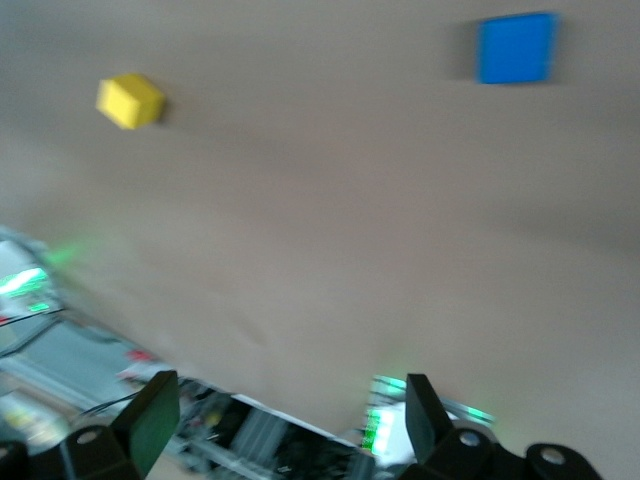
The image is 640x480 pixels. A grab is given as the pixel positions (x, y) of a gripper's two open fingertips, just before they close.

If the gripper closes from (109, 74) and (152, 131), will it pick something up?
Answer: Yes

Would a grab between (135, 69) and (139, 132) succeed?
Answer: Yes

